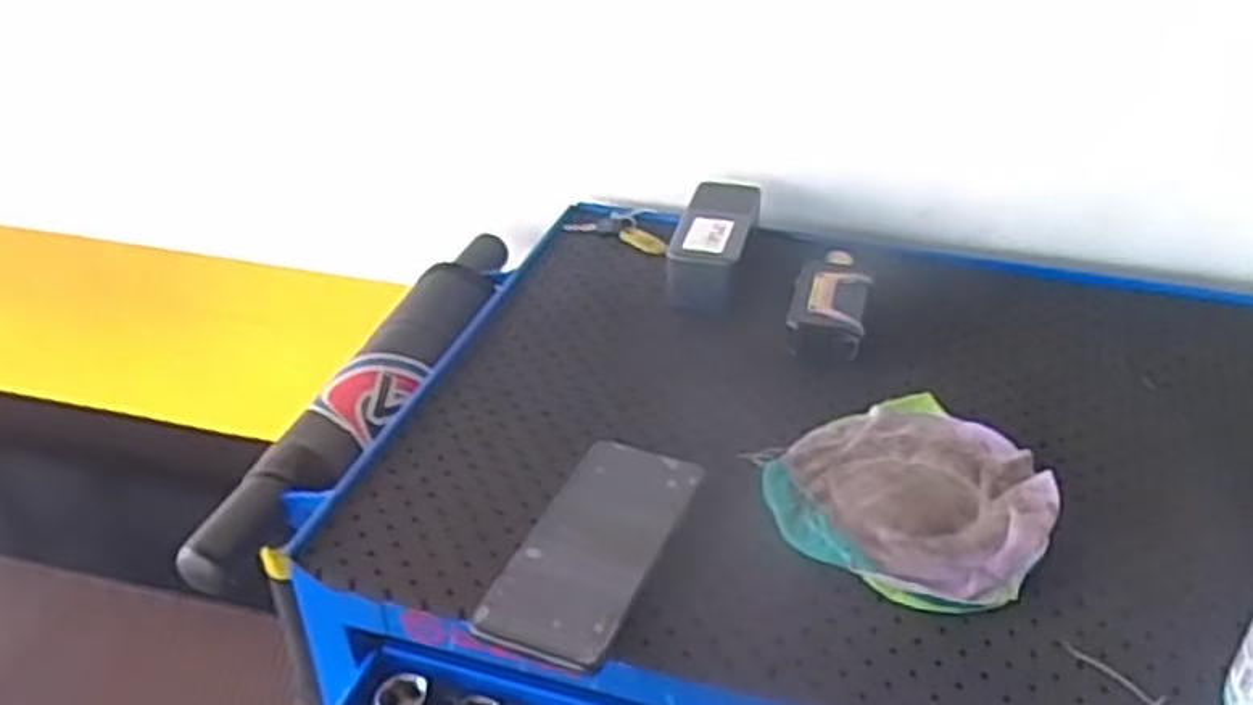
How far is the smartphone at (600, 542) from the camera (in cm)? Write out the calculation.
Edges: (640, 449), (526, 654)
Real size parallel to the image plane ≈ 13.2 cm
Size in pixels = √((640 − 526)² + (654 − 449)²) = 235 px
Focal length ≈ 1080 px
Distance from the camera = focal length × real size / size in pixels = 1080 × 13.2 / 235 = 60.7 cm
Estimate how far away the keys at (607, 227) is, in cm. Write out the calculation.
Edges: (562, 225), (665, 253)
Real size parallel to the image plane ≈ 9.0 cm
Size in pixels = √((665 − 562)² + (253 − 225)²) = 107 px
Distance from the camera = focal length × real size / size in pixels = 1080 × 9.0 / 107 = 90.8 cm
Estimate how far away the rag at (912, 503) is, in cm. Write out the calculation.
Edges: (760, 462), (1018, 596)
Real size parallel to the image plane ≈ 17.2 cm
Size in pixels = √((1018 − 760)² + (596 − 462)²) = 291 px
Distance from the camera = focal length × real size / size in pixels = 1080 × 17.2 / 291 = 63.8 cm
